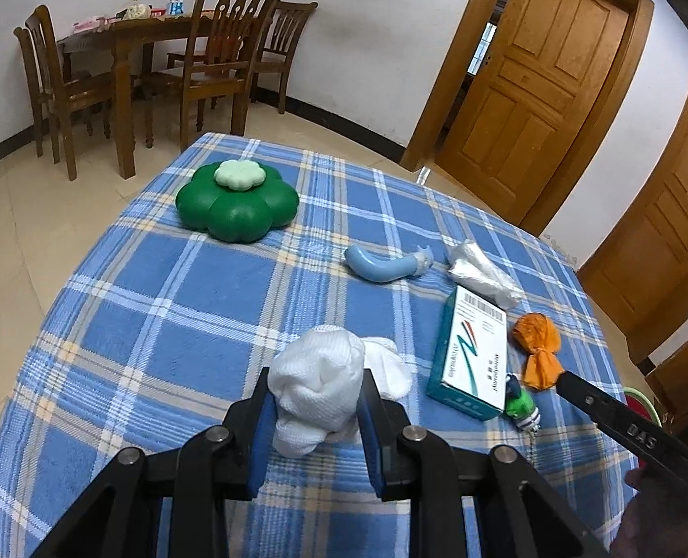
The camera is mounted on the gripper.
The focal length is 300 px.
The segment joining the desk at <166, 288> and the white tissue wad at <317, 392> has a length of 126 mm.
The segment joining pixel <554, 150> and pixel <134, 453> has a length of 2109 mm.
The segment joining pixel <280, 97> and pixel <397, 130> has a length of 880 mm.
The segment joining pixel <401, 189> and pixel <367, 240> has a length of 124 mm.
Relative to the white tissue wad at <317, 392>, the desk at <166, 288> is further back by 69 mm.
